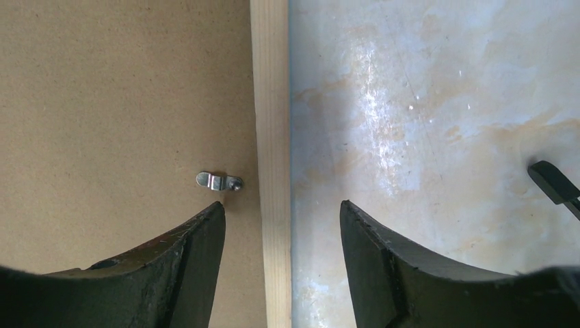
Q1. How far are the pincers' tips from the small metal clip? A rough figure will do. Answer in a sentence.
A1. The small metal clip is 36 mm away.

